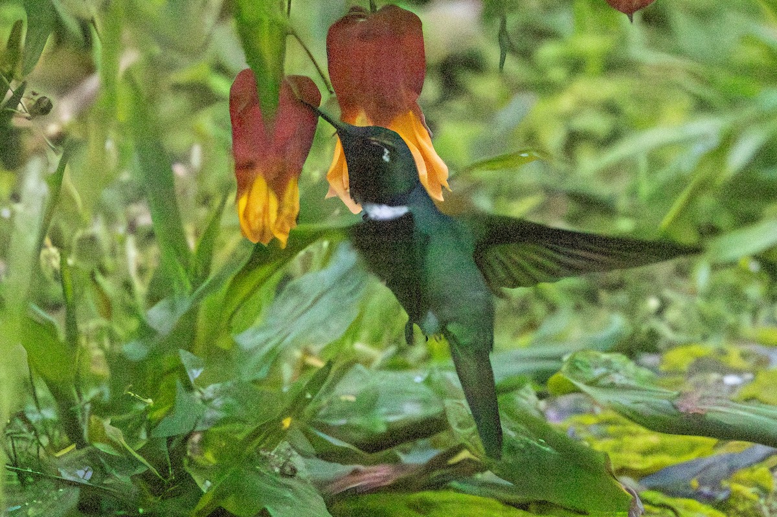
### Estimate the distance between the camera and the red flower tube seen at 382,88.
26.9 centimeters.

### Guess how far the green leaf seen at 160,195 is from the lens.
31.2 centimeters.

### How far into the scene is the hanging flower seen at 269,154, counting from the camera?
27.6 centimeters.

### What is the depth value of the spot at 276,4?
25.3 centimeters.

### Give me the depth of the spot at 297,328.
32.0 centimeters.

### What depth does the camera see the spot at 426,252 at?
27.0 centimeters.

